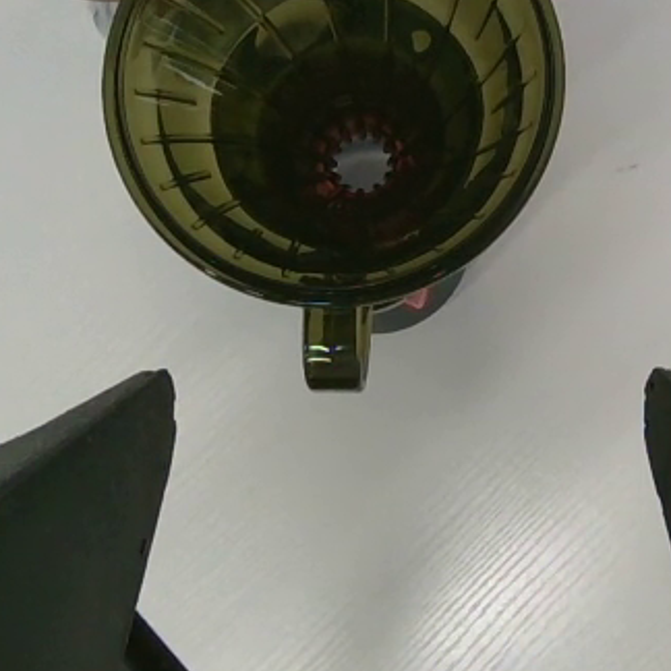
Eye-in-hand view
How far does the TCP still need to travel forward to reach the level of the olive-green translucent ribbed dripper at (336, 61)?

0.128 meters.

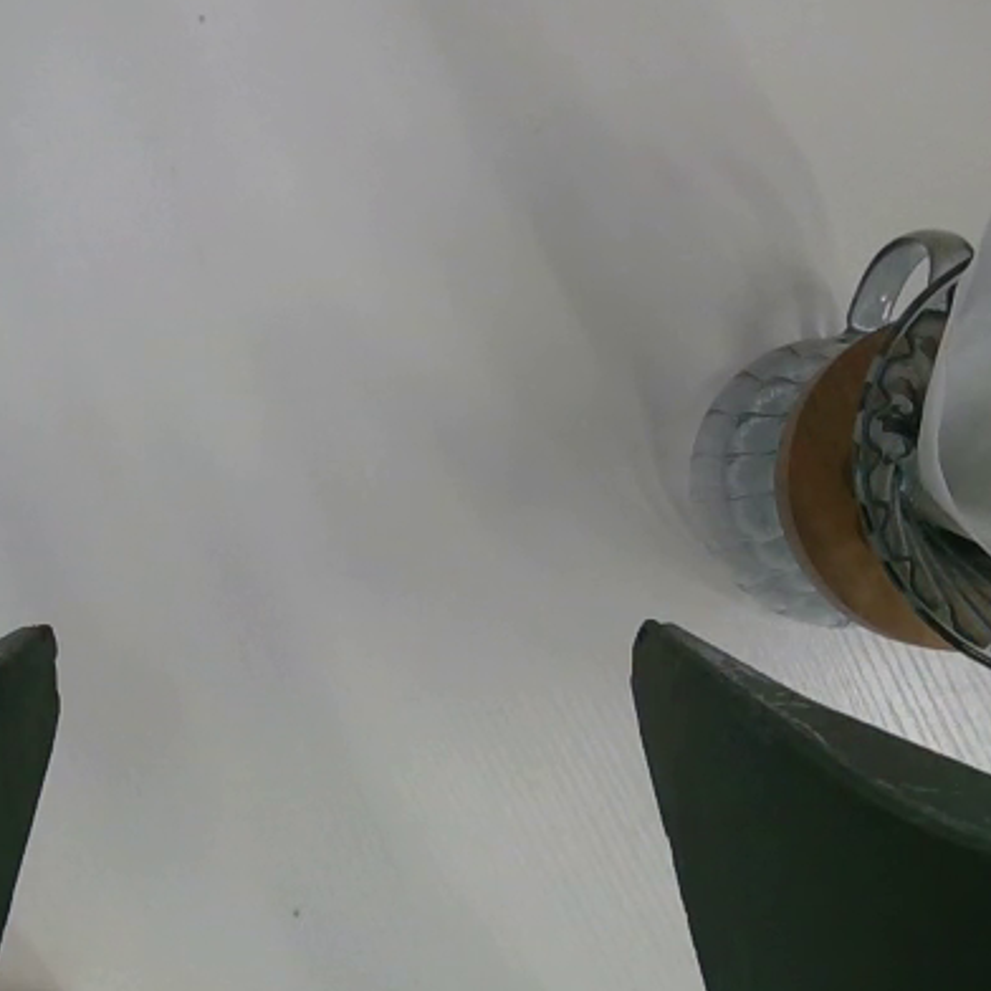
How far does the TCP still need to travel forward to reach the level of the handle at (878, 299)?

0.231 meters.

